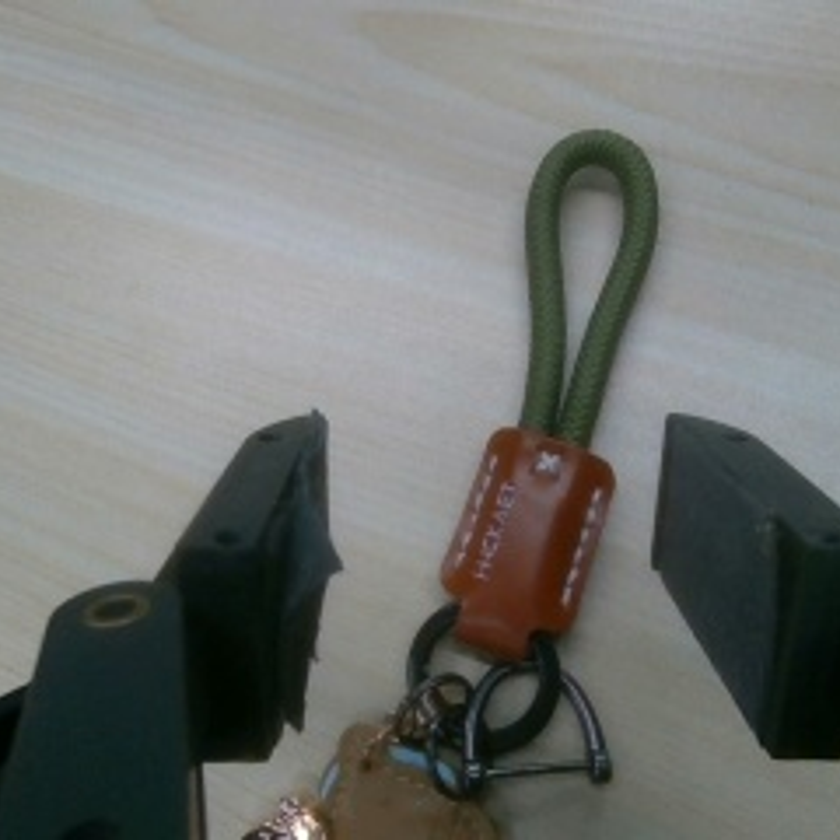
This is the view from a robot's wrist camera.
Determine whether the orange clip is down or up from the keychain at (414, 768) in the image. up
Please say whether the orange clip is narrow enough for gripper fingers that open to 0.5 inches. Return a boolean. false
